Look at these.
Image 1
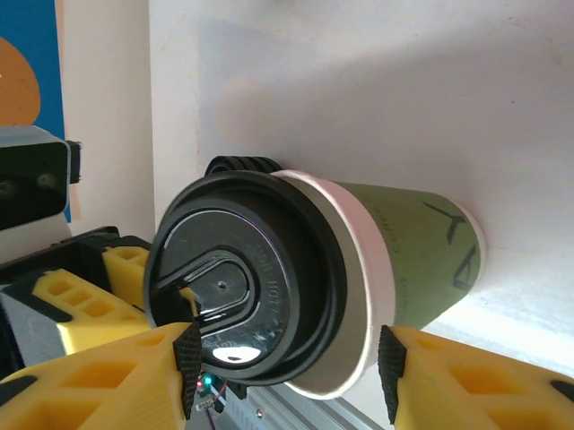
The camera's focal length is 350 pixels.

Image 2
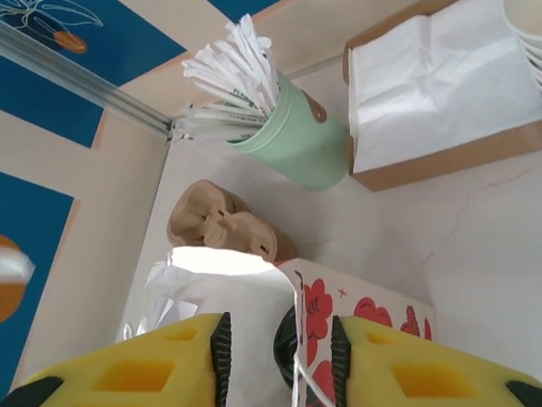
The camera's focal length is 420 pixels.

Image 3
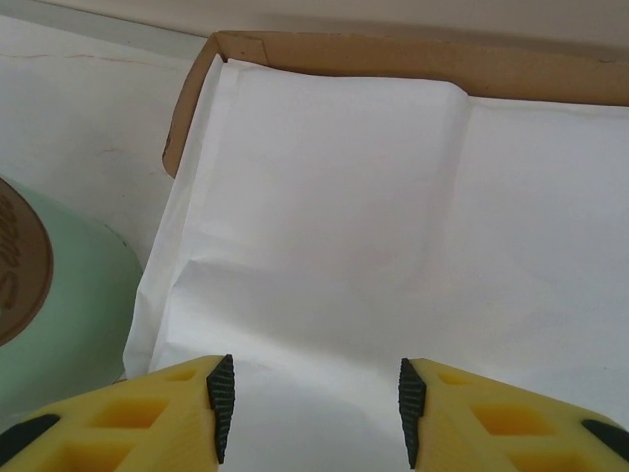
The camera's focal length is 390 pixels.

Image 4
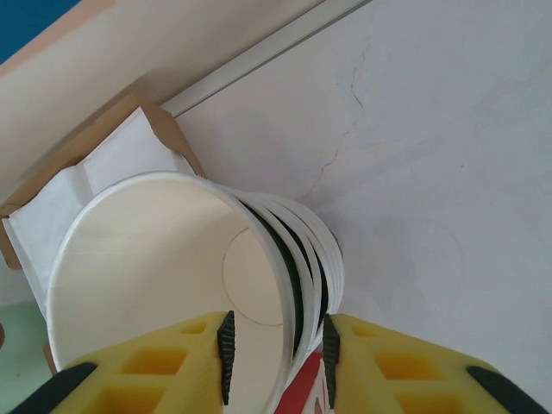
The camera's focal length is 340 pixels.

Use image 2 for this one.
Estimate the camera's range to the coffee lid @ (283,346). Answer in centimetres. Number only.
38.8
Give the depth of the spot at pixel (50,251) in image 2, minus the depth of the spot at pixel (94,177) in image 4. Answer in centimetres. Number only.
47.7
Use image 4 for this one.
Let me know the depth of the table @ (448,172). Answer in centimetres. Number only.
27.0
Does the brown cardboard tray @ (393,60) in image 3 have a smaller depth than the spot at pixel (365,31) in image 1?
Yes
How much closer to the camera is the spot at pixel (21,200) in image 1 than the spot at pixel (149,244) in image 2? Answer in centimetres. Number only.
66.8
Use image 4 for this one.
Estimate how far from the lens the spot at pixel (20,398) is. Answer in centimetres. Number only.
32.8
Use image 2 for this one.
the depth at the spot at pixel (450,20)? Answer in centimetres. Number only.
47.8
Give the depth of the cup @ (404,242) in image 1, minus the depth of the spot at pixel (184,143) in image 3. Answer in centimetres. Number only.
-3.2
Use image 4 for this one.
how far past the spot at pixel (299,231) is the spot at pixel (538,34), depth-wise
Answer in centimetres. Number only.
10.8
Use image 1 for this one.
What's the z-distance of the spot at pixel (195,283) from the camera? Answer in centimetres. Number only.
13.3
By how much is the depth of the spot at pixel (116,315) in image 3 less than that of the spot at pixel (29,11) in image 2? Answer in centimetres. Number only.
52.9
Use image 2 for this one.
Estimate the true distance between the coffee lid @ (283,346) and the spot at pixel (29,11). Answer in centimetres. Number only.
69.3
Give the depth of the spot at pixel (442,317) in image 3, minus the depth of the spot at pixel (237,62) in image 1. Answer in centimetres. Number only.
-23.0
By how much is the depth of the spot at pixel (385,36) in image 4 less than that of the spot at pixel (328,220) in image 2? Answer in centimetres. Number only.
26.5
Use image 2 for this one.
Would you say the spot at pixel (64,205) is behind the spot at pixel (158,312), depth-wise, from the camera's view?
Yes
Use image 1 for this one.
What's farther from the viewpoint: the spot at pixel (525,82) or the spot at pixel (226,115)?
spot at pixel (226,115)
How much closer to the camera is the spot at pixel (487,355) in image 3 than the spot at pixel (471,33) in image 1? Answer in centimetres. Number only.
4.4
